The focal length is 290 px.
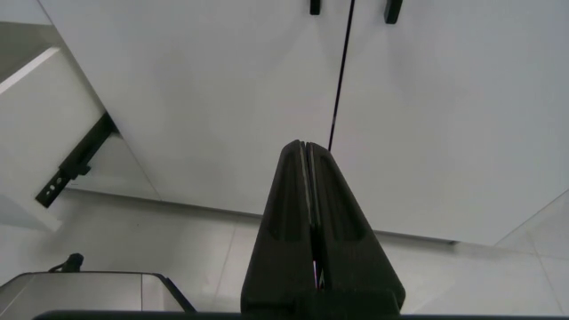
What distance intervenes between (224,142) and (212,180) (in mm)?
146

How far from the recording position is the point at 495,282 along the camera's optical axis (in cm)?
69.0

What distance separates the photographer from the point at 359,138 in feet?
1.608

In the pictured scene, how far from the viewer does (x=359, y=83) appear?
1.331ft

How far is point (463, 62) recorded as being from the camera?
0.348 m

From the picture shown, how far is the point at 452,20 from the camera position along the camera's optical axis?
32.0 centimetres

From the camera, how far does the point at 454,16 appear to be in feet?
1.040

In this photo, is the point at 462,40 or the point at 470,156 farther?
the point at 470,156

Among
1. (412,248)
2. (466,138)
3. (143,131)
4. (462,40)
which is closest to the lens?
(462,40)

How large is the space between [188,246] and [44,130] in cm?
45.2

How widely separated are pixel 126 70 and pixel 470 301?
850 mm

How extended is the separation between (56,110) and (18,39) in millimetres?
114

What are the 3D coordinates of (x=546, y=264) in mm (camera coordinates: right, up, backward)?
(646, -261, -706)

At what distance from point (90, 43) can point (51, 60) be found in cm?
7.3

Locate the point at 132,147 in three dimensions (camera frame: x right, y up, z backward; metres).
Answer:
(-0.310, 0.023, -0.598)

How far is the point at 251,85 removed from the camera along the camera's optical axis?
435 mm

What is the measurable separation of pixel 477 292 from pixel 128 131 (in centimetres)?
85.0

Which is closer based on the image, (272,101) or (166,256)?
(272,101)

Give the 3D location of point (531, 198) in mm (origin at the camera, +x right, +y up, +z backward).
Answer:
(440, -72, -509)

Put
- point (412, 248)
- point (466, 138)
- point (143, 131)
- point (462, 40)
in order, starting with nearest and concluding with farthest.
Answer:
point (462, 40), point (466, 138), point (143, 131), point (412, 248)

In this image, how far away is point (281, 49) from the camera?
383 millimetres

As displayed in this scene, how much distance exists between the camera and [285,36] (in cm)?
36.7

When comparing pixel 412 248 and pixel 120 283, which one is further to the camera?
pixel 412 248
